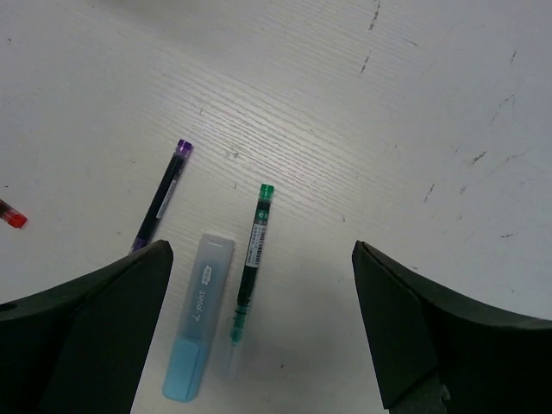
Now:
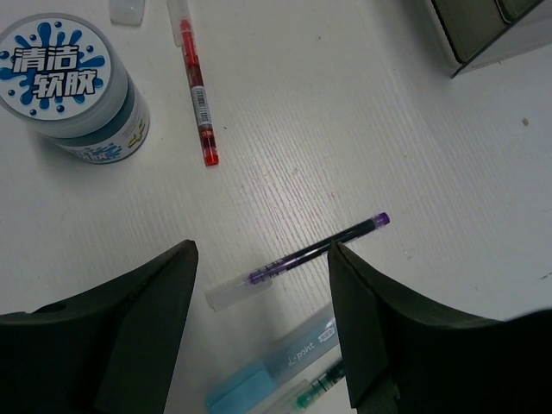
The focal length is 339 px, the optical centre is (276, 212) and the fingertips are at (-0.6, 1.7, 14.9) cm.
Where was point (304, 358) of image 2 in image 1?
[207, 305]
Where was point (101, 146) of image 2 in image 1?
out of view
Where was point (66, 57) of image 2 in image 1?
out of view
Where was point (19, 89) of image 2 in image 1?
out of view
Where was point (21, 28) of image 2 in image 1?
out of view
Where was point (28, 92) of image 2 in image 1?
out of view
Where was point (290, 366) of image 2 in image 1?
[200, 321]
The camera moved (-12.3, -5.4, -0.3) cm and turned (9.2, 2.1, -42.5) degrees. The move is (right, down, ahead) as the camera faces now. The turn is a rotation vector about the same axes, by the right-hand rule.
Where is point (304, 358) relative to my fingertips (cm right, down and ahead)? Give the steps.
Same point in image 1: (207, 305)
Lens distortion: small
Corrected for the turn = (207, 305) rotated by (-9.2, -2.1, 42.5) degrees = (125, 281)
Disparity in x = 125 - 304 = -179 px
Pixels from centre = 125 - 276 = -151 px
Depth = (focal length * move right - pixels from centre * move ahead) / disparity = (339 * (-12.3) - (-151) * (-0.3)) / (-179) = (-4169.7 - 45.3) / (-179) = -4215 / (-179) = 23.5 cm
Right of the camera = (x - centre x) * depth / focal length = (304 - 276) * 23.5 / 339 = 1.9 cm
Down from the camera = (y - centre y) * depth / focal length = (358 - 212) * 23.5 / 339 = 10.1 cm
Offset = (right, down, depth) - fingertips = (1.9, 10.1, 23.5) - (-0.6, 1.7, 14.9) = (2.5, 8.4, 8.6) cm
Would closing now pinch that exact spot? no
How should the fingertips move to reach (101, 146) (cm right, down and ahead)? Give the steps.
Same point in image 1: out of view, so can't triangulate
Depth by eye ≈ 20.7 cm
Right of the camera = (x - centre x) * depth / focal length = (101 - 276) * 20.7 / 339 = -10.7 cm
Down from the camera = (y - centre y) * depth / focal length = (146 - 212) * 20.7 / 339 = -4.0 cm
Offset = (right, down, depth) - fingertips = (-10.7, -4.0, 20.7) - (-0.6, 1.7, 14.9) = (-10.1, -5.7, 5.8) cm
Would closing now pinch that exact spot? no
